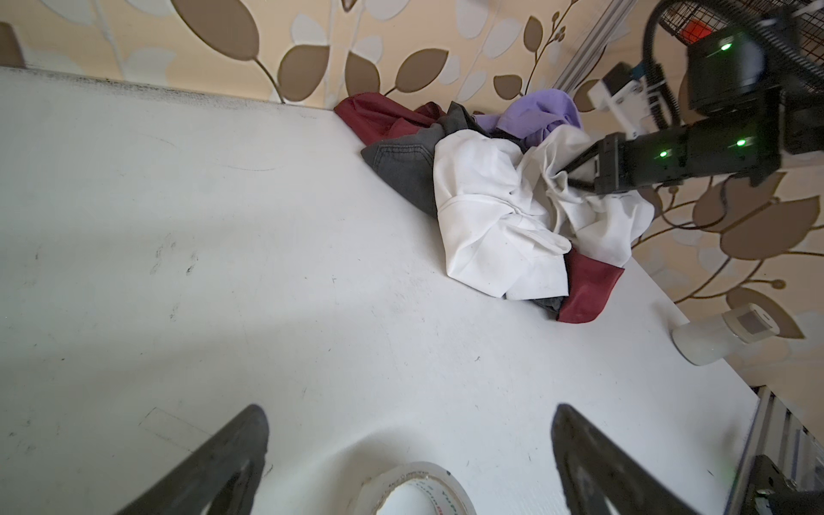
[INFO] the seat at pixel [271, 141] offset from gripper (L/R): Not in view.
